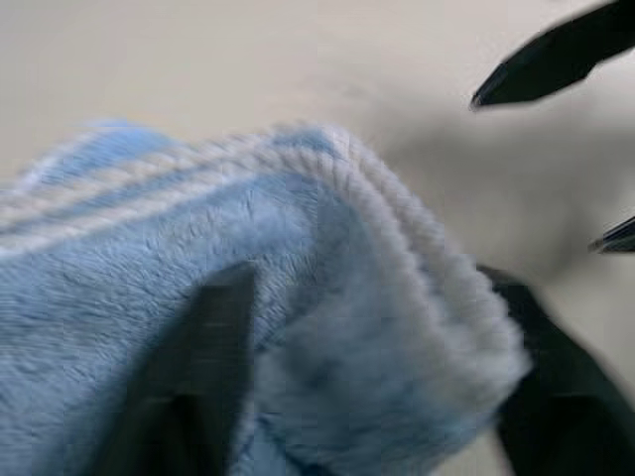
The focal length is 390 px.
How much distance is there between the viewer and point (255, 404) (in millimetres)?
85

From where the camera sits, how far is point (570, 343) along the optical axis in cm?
6.3

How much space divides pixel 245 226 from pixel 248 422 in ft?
0.150

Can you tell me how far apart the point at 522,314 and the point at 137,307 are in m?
0.075

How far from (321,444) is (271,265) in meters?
0.042

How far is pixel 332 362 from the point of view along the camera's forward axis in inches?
3.13

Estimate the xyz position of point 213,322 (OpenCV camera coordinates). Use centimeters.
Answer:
(-1.8, 1.5, 6.9)

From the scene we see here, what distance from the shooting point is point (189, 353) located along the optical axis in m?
0.065

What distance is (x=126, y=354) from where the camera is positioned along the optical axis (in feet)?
0.269

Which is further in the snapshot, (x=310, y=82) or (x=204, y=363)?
(x=310, y=82)

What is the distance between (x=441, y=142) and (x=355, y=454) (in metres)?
0.163

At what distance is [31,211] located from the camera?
8.8 cm

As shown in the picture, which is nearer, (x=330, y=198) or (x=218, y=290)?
(x=218, y=290)

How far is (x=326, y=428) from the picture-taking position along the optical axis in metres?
0.078

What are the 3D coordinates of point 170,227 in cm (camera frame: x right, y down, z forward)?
(-3.5, -0.3, 9.2)

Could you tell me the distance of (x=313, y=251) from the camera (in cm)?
9.9

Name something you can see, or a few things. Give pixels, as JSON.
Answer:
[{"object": "towel", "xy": [327, 327]}]

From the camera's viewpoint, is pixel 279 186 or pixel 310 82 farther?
pixel 310 82
